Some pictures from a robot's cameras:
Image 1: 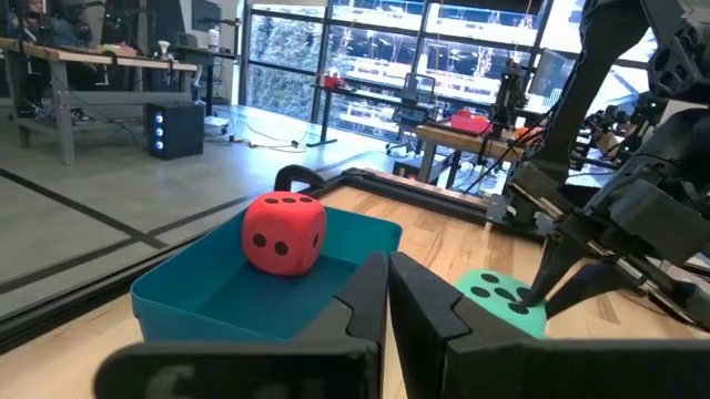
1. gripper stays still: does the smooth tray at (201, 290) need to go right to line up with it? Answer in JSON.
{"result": true}
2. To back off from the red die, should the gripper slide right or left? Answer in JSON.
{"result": "right"}
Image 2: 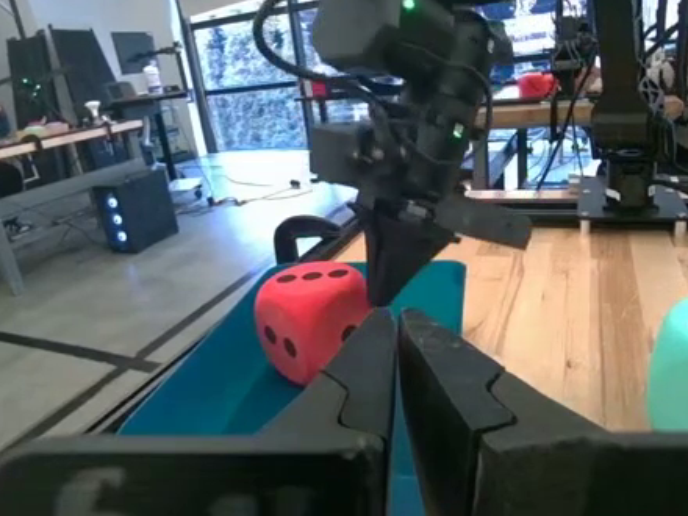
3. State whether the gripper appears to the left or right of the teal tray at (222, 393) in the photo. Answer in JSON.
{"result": "right"}
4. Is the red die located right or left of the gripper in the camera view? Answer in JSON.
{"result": "left"}
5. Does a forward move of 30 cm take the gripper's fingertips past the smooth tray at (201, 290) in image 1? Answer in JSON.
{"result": true}
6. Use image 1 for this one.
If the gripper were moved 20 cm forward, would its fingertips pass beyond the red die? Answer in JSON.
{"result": false}
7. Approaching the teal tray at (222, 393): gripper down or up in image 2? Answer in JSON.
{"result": "down"}
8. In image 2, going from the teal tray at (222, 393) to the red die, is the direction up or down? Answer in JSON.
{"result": "up"}
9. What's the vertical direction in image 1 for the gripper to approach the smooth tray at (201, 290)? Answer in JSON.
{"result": "down"}
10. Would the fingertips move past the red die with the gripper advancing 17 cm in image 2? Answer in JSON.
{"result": false}
